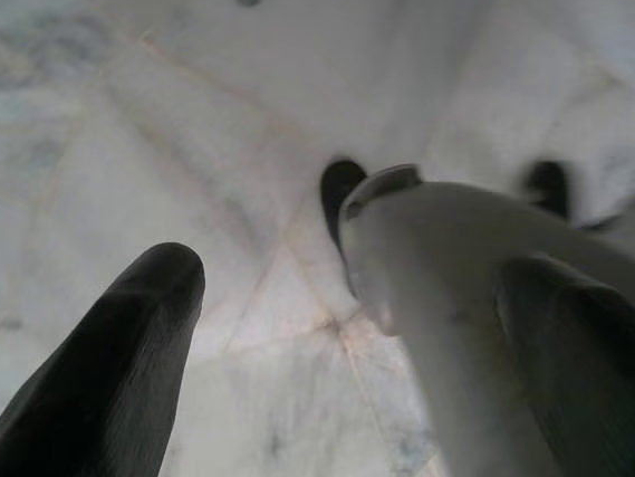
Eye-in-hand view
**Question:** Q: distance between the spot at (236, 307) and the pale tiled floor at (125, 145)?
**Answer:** 25.1 centimetres

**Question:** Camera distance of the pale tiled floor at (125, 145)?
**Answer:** 57.2 centimetres

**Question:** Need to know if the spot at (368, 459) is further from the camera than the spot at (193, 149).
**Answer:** yes

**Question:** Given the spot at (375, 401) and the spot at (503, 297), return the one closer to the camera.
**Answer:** the spot at (503, 297)

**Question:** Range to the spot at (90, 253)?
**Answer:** 60.1 centimetres

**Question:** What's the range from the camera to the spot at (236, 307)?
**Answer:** 61.6 centimetres

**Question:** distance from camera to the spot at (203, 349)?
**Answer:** 62.8 centimetres

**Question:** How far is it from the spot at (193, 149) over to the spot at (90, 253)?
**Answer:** 19.7 centimetres

